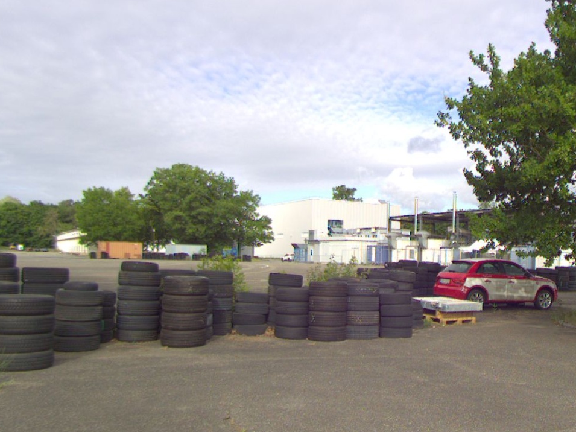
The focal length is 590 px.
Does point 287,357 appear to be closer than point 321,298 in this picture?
Yes

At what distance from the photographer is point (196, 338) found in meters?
9.28

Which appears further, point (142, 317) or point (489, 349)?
point (142, 317)

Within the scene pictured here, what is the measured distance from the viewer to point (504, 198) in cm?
1441

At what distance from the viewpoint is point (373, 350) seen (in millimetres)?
8512

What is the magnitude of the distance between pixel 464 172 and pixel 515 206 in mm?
1567

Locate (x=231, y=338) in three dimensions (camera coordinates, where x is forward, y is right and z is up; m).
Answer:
(9.46, -0.86, -1.86)

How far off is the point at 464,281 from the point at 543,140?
5847 mm

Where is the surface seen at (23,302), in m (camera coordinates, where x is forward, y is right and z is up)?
(7.18, -2.96, -0.96)

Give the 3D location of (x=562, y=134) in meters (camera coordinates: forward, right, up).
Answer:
(12.86, 6.20, 1.78)

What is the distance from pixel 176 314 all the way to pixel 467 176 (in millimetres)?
8372

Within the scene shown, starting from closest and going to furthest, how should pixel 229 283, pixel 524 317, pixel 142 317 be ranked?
pixel 142 317
pixel 229 283
pixel 524 317

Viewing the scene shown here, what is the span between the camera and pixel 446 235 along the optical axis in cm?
7763

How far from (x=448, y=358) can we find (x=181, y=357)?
354cm

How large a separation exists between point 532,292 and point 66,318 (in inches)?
516

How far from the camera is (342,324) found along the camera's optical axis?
10451mm

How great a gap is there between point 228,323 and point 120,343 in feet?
7.81

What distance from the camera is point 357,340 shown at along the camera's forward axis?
31.0ft

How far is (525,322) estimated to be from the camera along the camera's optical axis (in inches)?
484

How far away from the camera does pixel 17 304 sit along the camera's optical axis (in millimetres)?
7204

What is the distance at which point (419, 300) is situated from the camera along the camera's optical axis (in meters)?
13.9

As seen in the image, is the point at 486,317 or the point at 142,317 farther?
the point at 486,317

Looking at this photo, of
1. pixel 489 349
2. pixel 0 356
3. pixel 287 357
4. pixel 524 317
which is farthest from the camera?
pixel 524 317
